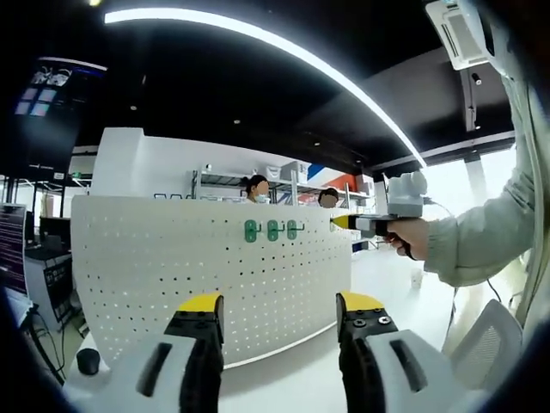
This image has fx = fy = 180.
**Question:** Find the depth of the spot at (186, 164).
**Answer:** About 2532 millimeters.

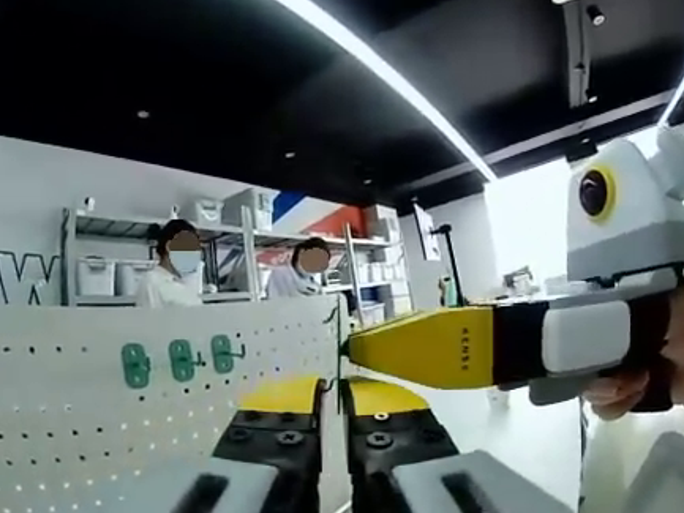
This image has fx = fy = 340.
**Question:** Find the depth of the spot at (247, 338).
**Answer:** About 374 millimeters.

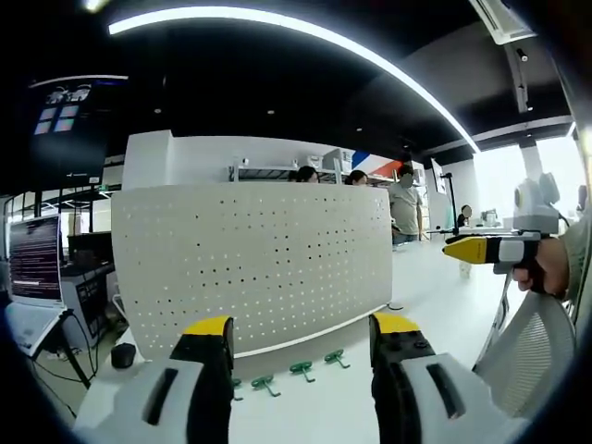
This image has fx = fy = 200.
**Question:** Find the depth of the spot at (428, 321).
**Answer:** About 387 millimeters.

